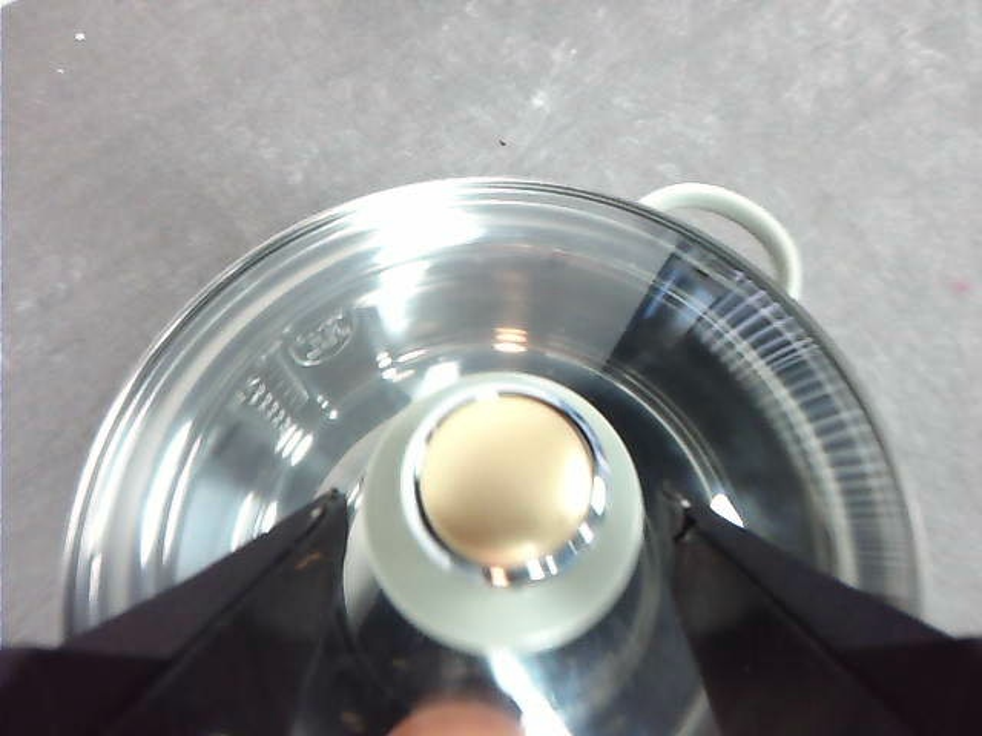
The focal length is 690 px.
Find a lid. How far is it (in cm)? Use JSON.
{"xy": [468, 353], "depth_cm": 29.2}
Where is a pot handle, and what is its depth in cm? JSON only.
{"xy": [691, 195], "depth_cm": 27.2}
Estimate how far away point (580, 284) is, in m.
0.258
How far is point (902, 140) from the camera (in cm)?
43.4
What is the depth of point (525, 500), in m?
0.151
